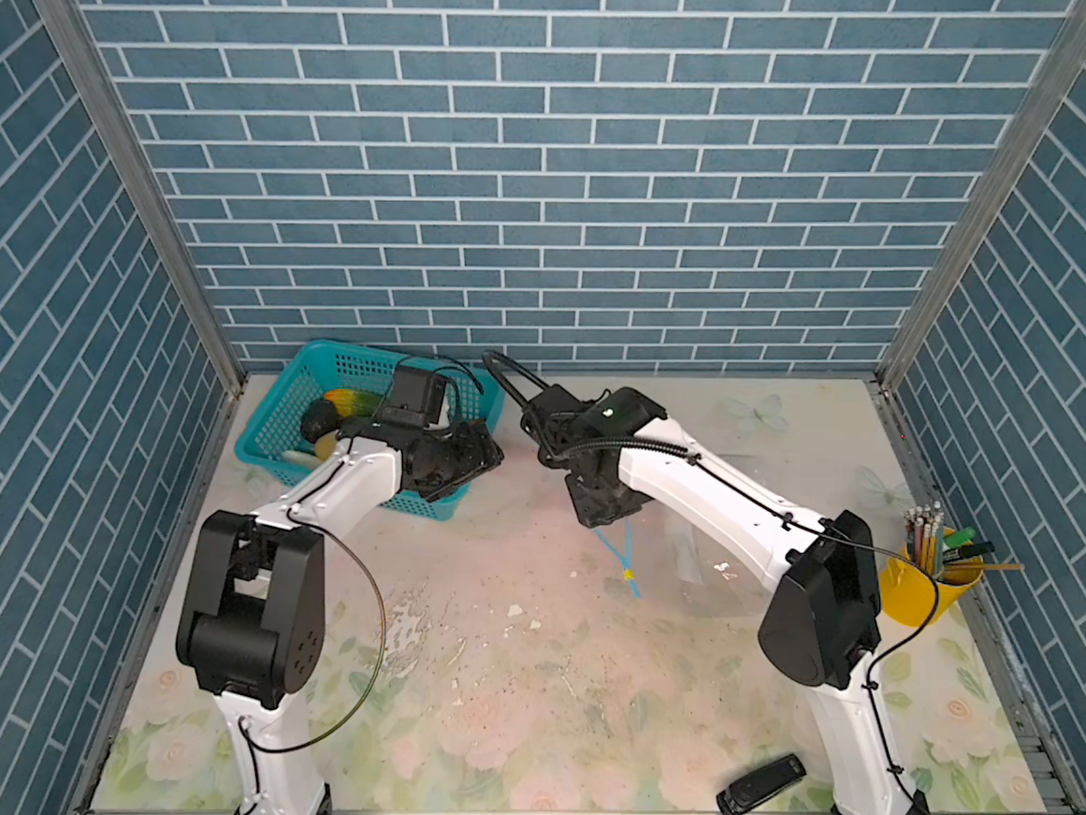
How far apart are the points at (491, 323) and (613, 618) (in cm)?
53.3
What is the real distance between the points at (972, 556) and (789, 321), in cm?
47.8
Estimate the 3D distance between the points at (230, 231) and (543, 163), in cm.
48.6
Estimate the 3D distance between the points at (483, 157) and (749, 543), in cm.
66.2
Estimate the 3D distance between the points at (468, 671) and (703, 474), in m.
0.469
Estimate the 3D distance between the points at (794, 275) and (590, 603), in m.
0.619
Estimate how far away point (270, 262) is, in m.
1.083
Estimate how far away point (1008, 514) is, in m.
0.969
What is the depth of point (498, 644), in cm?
91.6
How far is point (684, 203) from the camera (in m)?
1.010
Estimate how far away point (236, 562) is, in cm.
54.8
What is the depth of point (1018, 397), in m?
0.947
